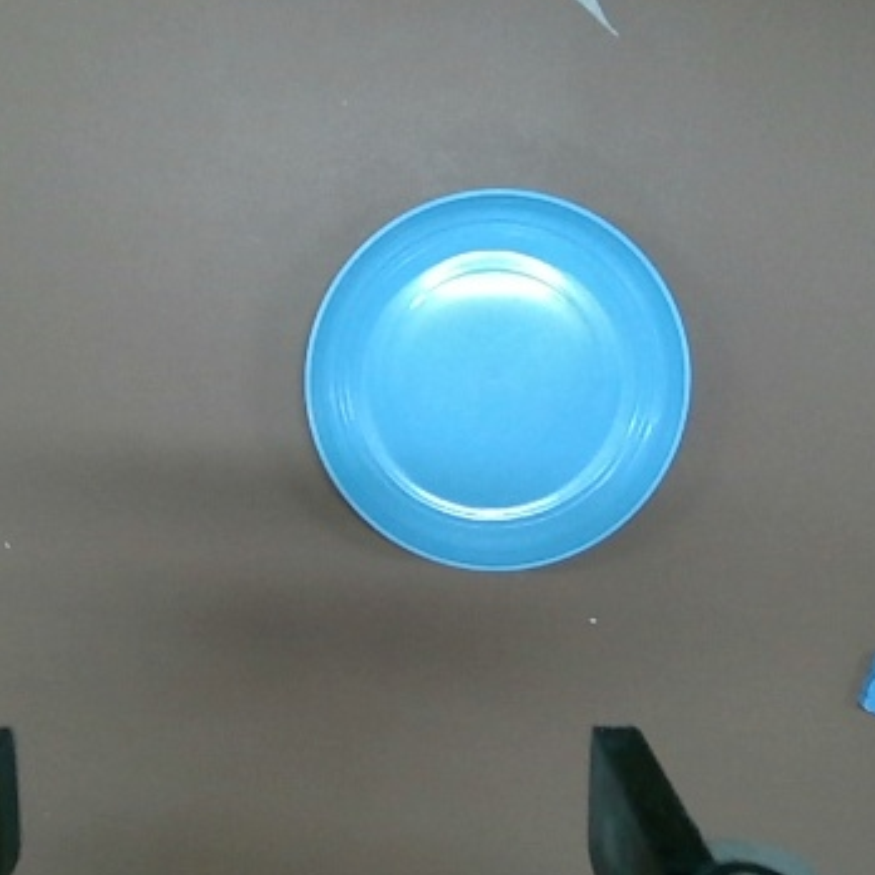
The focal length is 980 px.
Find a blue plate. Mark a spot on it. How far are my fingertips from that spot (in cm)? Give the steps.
Where the fingertips would meet: pixel (306, 749), depth ≈ 16.4 cm
Blue plate: pixel (496, 370), depth ≈ 52.0 cm
Ahead = object depth − fingertip depth = 52.0 − 16.4 = 35.6 cm
Right of the fingertips ≈ 7.9 cm
Down from the fingertips ≈ -6.8 cm
Distance = √(ahead² + right² + down²) = √(35.6² + 7.9² + (-6.8)²) = 37.1 cm
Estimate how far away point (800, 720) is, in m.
0.542
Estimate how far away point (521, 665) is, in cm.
54.1
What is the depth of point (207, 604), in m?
0.539
